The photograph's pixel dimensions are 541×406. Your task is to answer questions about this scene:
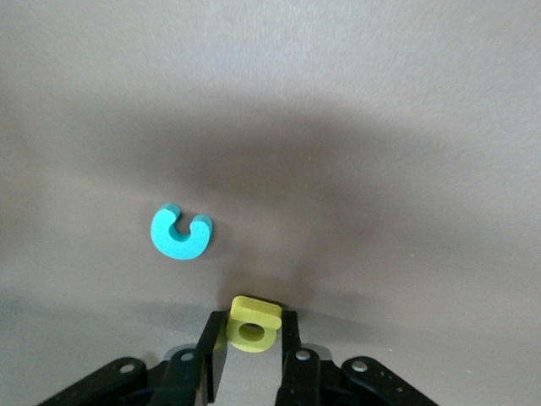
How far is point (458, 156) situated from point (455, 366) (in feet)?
0.373

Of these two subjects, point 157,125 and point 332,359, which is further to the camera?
point 332,359

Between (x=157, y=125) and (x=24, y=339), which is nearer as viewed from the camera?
(x=157, y=125)

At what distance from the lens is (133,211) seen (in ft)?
0.469

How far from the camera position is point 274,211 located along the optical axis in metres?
0.141

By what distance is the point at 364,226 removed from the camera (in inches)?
5.62

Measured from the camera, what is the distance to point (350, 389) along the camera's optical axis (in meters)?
0.104

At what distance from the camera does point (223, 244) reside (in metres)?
0.148

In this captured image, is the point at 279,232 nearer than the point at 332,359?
Yes

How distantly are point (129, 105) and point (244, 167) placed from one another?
5.1cm

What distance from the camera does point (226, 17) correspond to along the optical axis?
115 mm

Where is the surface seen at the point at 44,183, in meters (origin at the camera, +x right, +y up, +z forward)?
(-0.098, 0.010, 0.139)

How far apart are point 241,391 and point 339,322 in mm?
70

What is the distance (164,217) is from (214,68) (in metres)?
0.062

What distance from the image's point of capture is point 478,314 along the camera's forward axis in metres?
0.158

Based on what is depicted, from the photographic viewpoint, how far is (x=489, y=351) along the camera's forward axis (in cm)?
16.6

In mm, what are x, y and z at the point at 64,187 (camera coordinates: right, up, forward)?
(-90, 8, 140)

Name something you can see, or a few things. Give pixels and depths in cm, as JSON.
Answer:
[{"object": "table", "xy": [380, 128], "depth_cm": 12.8}]
